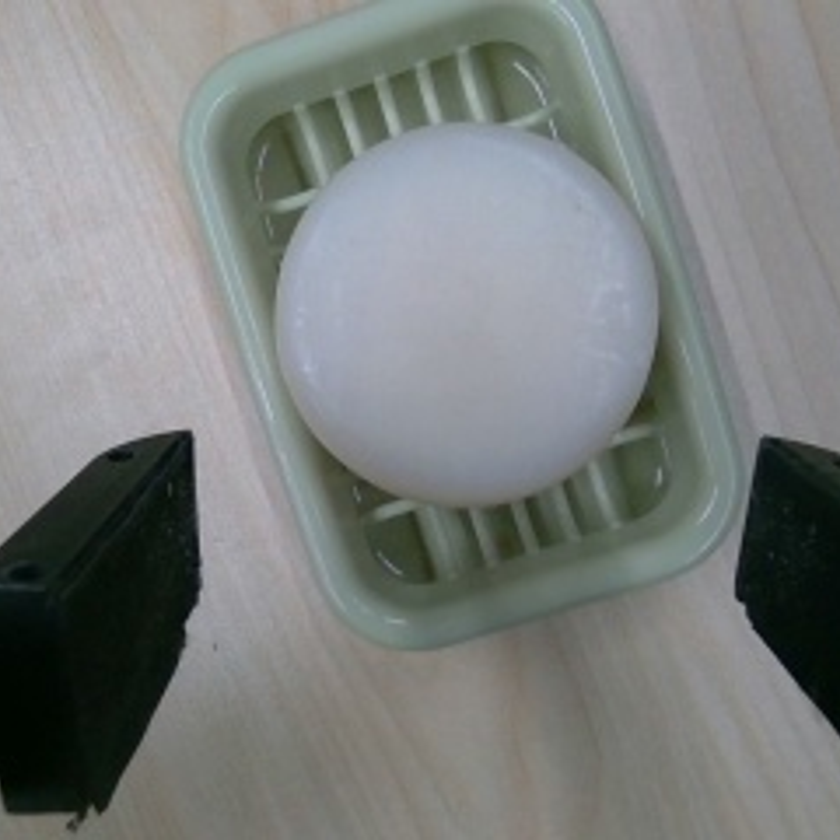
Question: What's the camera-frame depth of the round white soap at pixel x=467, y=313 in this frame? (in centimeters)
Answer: 12.1

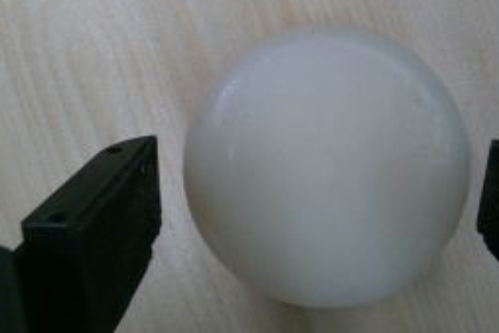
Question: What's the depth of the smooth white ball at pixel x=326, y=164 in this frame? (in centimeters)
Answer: 9.2

